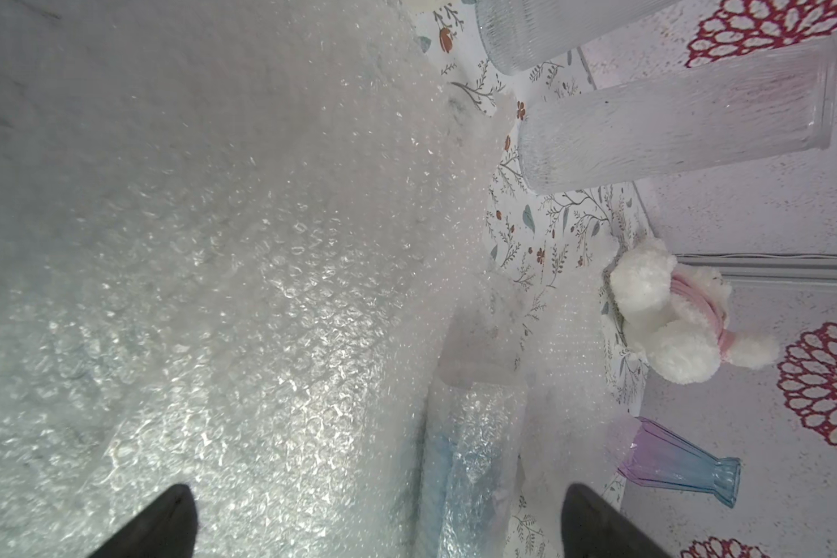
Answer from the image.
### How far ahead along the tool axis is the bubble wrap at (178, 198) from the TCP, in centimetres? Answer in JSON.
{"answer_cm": 11.0}

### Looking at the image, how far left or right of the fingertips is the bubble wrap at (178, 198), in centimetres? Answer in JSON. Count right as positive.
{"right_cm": -9.4}

